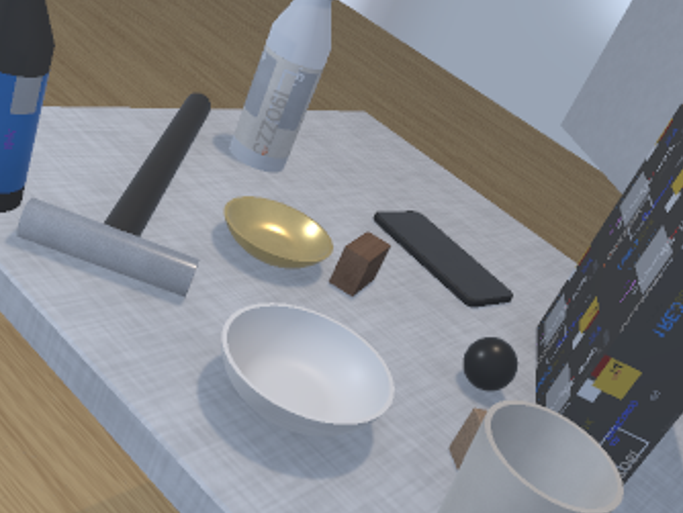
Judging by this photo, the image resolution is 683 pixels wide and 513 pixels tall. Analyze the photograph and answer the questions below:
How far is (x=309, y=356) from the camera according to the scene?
1.727ft

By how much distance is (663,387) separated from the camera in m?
0.51

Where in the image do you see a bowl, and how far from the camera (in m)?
(277,231), 0.666 m

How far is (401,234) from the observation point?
75.3cm

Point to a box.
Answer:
(671, 285)

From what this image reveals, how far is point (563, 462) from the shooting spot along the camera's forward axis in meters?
0.39

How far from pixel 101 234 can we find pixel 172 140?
0.18m

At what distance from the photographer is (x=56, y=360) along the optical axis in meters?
0.48

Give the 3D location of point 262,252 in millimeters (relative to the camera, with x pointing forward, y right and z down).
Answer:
(598, -57, -3)

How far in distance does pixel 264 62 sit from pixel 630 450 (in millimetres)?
443

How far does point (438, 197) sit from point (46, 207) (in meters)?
0.48

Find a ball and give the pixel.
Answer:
(489,364)

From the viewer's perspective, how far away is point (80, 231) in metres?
0.52

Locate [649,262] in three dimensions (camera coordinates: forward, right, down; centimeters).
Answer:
(51.8, 19.6, 0.4)

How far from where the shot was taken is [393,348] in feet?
1.95

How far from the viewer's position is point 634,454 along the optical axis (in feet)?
1.76
